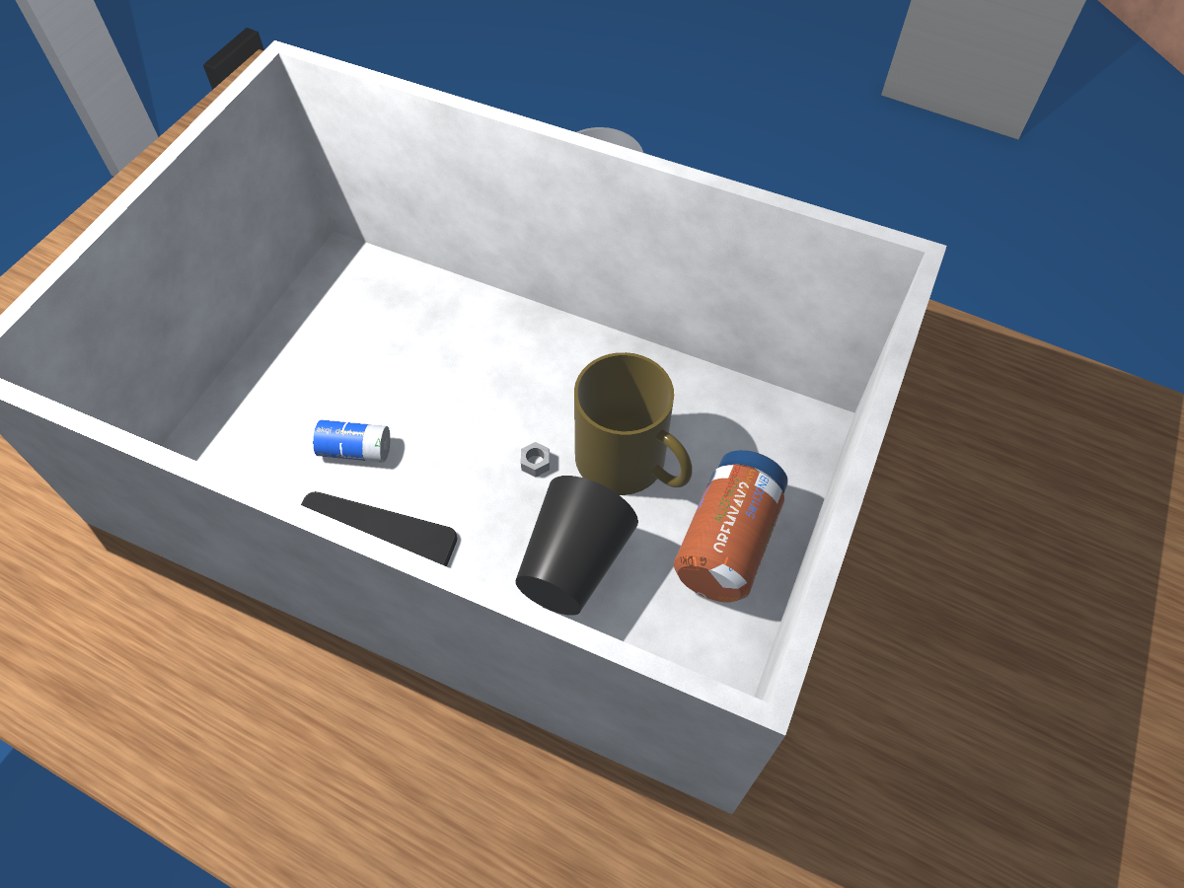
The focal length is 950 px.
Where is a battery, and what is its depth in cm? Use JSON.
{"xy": [351, 441], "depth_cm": 84.0}
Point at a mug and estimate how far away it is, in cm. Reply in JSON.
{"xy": [626, 407], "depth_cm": 87.1}
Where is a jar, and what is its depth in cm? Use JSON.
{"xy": [732, 527], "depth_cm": 75.9}
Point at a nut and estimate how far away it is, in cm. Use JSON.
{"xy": [535, 451], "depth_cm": 86.3}
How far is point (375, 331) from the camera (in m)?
0.94
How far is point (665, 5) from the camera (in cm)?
280.5
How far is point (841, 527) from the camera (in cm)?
59.1
